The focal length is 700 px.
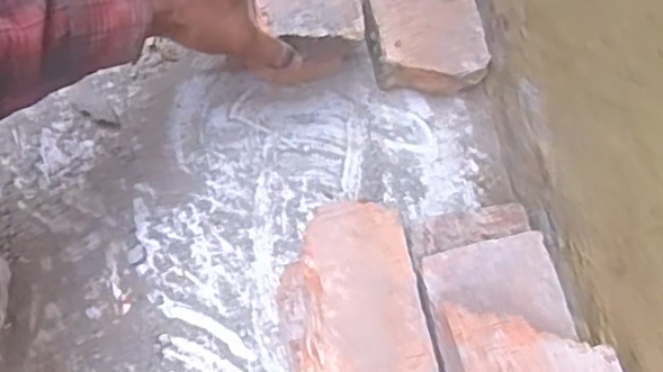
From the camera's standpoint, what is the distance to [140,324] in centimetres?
55.1

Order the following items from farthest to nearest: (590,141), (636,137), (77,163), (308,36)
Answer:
(77,163)
(308,36)
(590,141)
(636,137)

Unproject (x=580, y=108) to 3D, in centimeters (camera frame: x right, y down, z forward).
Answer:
(16.7, -5.2, 49.1)

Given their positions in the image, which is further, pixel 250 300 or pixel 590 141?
pixel 250 300

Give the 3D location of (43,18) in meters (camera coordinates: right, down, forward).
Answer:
(-0.169, -0.099, 0.404)

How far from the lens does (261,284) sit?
56.9cm

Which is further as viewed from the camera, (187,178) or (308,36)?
(187,178)

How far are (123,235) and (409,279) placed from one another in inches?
9.53

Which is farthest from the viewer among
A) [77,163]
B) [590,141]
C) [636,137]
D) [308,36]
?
[77,163]

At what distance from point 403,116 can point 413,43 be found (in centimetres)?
6.5

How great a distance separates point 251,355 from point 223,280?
65mm

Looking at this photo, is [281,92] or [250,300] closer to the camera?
[250,300]

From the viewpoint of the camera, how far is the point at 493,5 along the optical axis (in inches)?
23.83

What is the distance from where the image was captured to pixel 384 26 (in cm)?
60.2

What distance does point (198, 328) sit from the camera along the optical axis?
555 mm

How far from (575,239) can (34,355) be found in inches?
16.38

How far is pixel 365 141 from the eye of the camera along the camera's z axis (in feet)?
2.037

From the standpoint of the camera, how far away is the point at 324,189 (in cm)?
60.3

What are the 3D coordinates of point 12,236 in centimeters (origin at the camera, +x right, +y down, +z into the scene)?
(-26.3, 4.2, 56.2)

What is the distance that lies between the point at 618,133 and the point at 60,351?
43.0cm

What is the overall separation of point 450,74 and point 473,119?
0.181 ft

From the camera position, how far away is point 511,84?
592mm

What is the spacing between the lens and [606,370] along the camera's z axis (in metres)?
0.429
